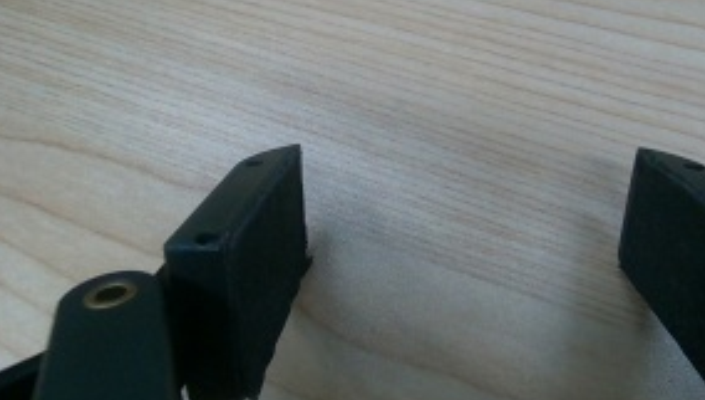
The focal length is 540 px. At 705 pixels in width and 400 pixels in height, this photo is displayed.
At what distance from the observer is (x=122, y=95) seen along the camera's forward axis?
0.131 metres

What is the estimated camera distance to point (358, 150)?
11.8cm

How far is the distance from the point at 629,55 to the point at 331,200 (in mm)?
79

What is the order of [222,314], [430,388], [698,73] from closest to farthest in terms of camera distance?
[222,314] → [430,388] → [698,73]

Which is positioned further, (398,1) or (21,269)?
(398,1)

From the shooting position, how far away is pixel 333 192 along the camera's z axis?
11.4cm

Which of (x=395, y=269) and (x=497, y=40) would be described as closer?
(x=395, y=269)

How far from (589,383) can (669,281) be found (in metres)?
0.026

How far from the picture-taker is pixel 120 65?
0.442ft

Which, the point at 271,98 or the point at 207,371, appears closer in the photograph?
the point at 207,371

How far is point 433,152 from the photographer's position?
0.116 metres

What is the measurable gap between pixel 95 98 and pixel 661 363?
5.20 inches

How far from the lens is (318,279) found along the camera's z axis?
0.107 meters

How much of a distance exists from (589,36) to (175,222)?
0.105 metres

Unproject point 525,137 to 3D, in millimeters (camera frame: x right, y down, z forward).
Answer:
(38, -14, 115)

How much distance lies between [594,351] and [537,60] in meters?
0.067

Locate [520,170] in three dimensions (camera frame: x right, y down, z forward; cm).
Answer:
(3.6, -0.6, 11.2)

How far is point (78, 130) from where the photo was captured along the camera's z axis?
12.8cm

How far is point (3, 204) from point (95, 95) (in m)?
0.030

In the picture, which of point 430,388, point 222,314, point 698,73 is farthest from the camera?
point 698,73

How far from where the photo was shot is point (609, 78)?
0.120 meters

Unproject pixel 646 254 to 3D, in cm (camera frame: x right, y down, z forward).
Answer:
(4.7, 0.9, 8.2)

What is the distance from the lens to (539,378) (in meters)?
0.094
